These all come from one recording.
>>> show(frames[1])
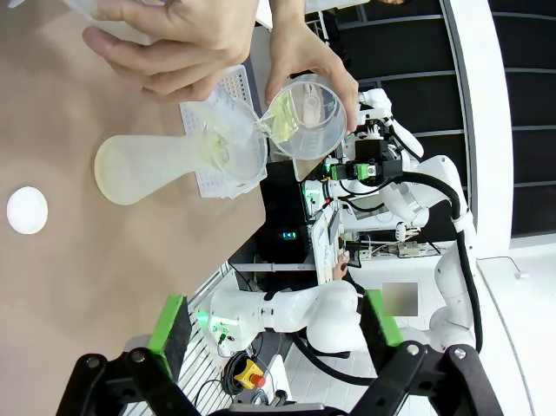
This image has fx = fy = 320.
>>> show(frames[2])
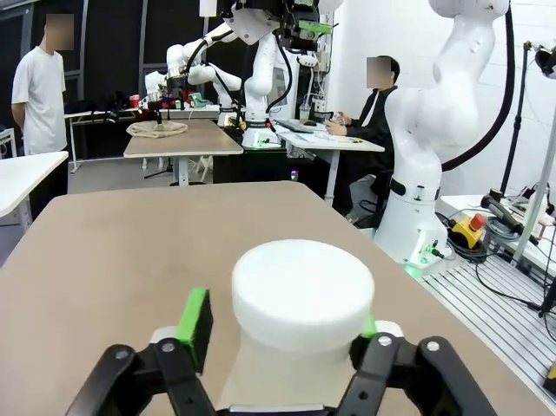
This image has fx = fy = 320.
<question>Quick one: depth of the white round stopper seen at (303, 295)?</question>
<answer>11.3 cm</answer>
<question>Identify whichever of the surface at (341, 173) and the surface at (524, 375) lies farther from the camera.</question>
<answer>the surface at (341, 173)</answer>
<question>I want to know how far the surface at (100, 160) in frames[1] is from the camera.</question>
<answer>39.3 cm</answer>
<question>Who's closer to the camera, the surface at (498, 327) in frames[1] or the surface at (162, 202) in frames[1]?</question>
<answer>the surface at (162, 202) in frames[1]</answer>
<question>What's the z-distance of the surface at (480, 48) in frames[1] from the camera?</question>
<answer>335.3 cm</answer>
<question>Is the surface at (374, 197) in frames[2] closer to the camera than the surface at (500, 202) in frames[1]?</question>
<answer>yes</answer>
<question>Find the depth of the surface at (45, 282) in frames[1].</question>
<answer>29.4 cm</answer>
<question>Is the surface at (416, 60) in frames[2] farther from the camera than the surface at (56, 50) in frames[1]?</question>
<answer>yes</answer>
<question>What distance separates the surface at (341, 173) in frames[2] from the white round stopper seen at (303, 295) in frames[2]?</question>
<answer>234.8 cm</answer>
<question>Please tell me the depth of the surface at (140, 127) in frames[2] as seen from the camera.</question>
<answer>183.9 cm</answer>
